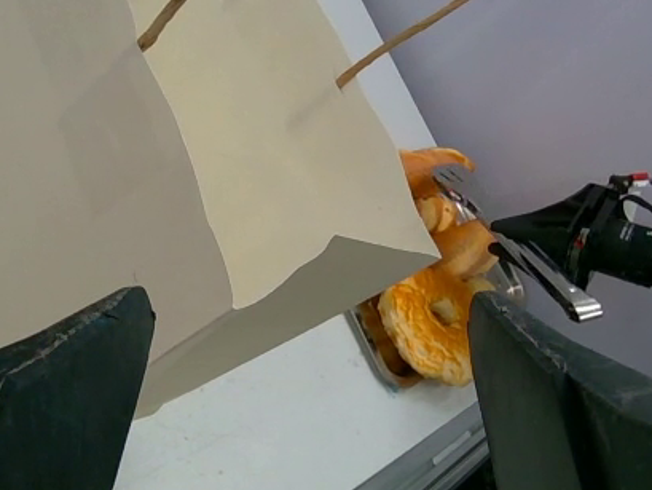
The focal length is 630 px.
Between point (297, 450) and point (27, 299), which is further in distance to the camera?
point (297, 450)

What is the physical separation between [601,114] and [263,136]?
25.63 inches

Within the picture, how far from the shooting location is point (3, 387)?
3.45 inches

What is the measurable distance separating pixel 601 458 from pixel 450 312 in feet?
2.084

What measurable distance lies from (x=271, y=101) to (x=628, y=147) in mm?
649

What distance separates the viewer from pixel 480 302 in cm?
13.9

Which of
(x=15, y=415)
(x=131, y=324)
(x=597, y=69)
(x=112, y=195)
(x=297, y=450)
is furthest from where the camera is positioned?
(x=597, y=69)

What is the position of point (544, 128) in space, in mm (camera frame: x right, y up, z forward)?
(304, 162, 866)

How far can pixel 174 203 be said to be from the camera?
193mm

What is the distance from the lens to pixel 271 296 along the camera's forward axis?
7.73 inches

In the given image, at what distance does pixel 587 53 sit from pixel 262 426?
63.1cm

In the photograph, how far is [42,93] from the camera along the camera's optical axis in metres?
0.236

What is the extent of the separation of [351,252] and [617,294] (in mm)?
731

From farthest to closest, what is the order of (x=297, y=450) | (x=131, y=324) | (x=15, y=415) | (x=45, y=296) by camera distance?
1. (x=297, y=450)
2. (x=45, y=296)
3. (x=131, y=324)
4. (x=15, y=415)

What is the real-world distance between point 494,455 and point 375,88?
80.4 centimetres

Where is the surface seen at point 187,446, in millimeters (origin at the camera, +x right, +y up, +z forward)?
(-107, -155, 485)

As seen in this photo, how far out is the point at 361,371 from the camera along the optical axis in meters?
0.638

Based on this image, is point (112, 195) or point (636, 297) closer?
point (112, 195)

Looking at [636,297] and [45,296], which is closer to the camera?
[45,296]

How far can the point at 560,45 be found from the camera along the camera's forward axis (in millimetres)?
831

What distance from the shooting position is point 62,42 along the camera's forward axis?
223 mm

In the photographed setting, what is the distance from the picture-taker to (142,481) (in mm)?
453

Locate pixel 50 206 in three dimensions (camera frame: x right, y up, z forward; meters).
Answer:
(-0.106, 0.015, 0.240)
